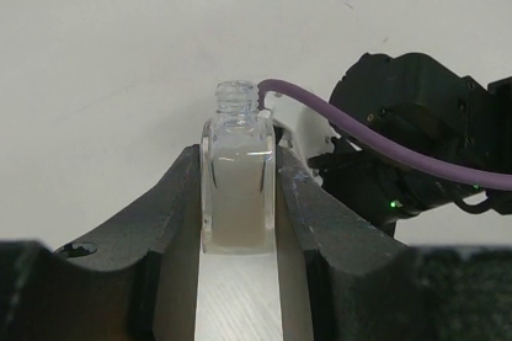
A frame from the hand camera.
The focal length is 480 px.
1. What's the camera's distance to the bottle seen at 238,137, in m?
0.13m
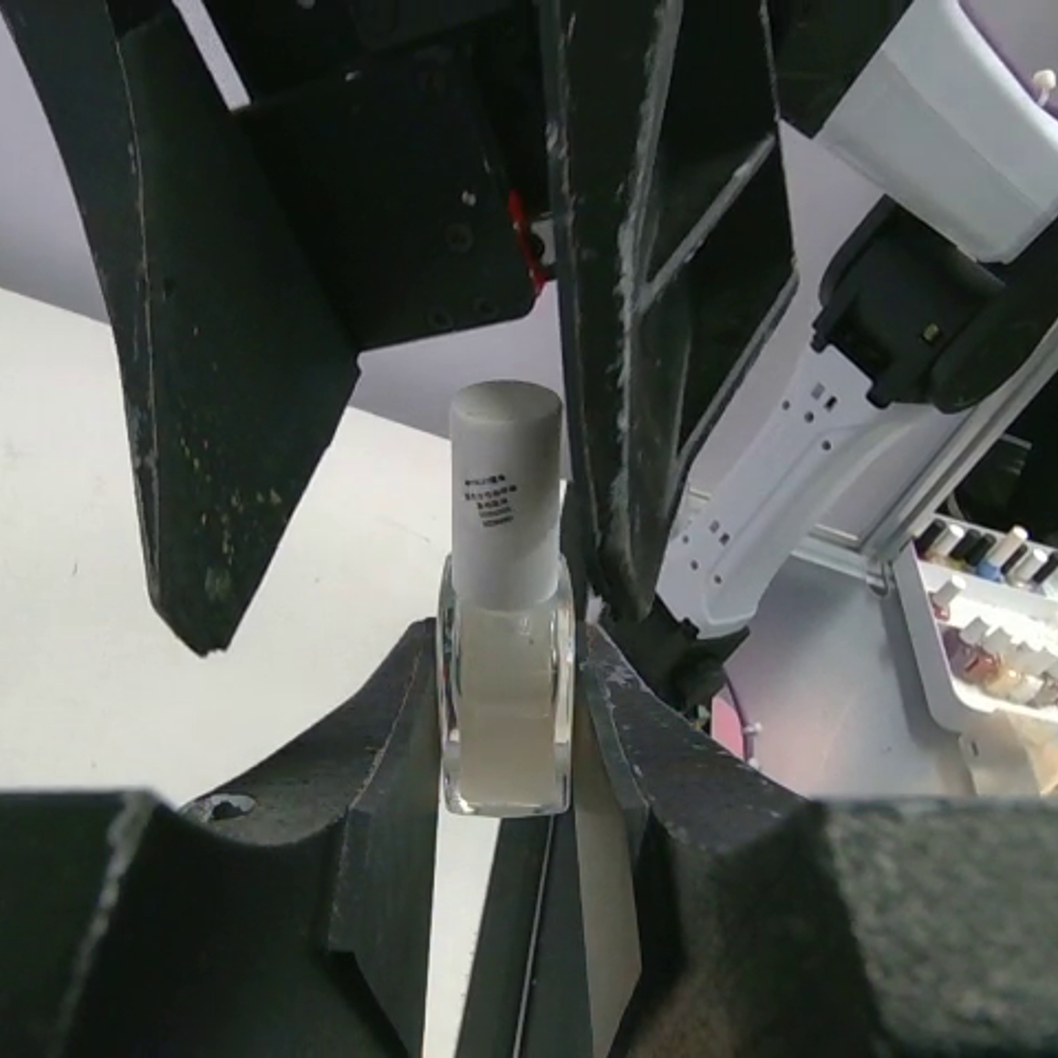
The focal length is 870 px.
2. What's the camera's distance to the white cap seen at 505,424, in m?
0.12m
